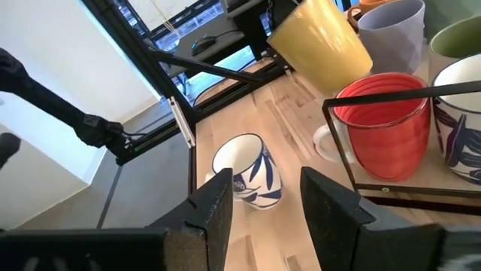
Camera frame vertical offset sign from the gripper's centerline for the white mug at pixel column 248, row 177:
Down
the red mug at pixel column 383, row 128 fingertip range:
0.158 m
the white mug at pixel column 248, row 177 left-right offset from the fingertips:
Left by 0.006 m
